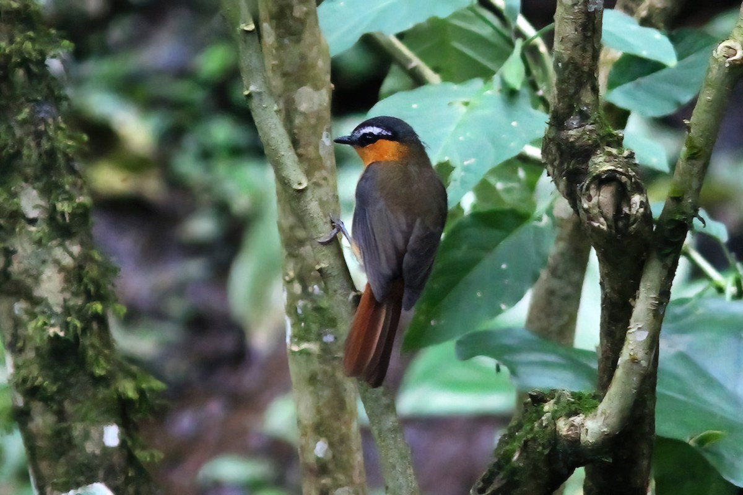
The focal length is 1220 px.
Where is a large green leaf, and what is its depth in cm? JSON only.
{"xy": [467, 127], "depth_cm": 66.5}
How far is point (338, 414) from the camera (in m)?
0.690
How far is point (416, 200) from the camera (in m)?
0.777
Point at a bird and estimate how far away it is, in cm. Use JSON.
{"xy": [390, 236], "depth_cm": 76.9}
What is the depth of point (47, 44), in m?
0.674
